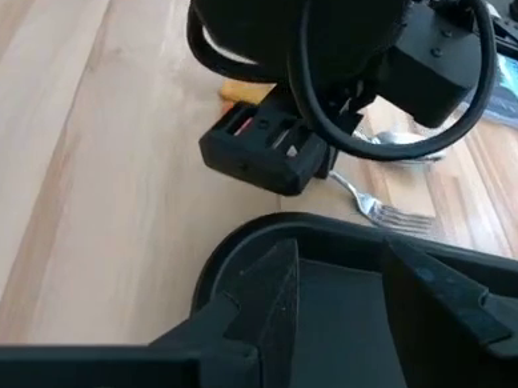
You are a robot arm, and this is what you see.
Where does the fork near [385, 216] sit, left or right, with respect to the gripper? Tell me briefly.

It's right for the fork near [385, 216].

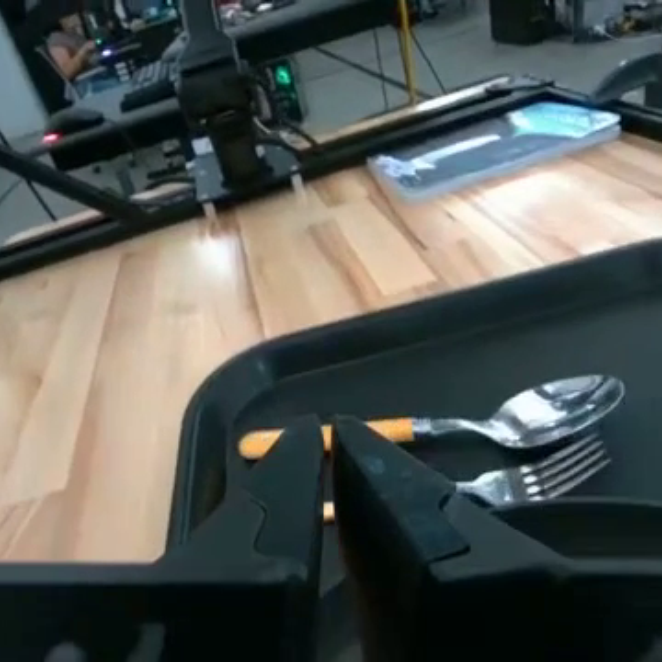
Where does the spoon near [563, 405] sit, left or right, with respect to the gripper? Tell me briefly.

It's right for the spoon near [563, 405].

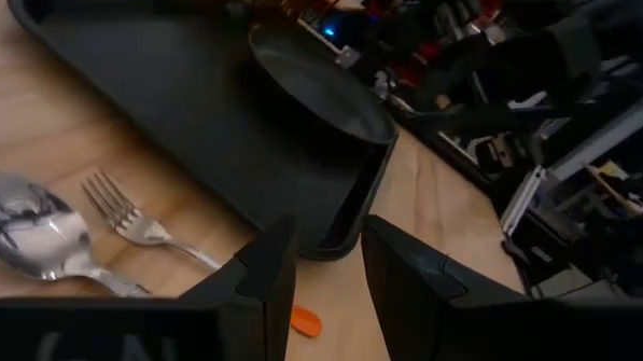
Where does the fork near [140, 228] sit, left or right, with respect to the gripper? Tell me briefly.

It's left for the fork near [140, 228].

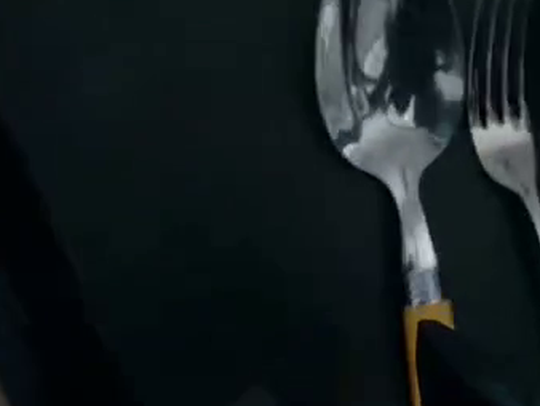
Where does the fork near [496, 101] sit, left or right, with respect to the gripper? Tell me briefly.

It's right for the fork near [496, 101].

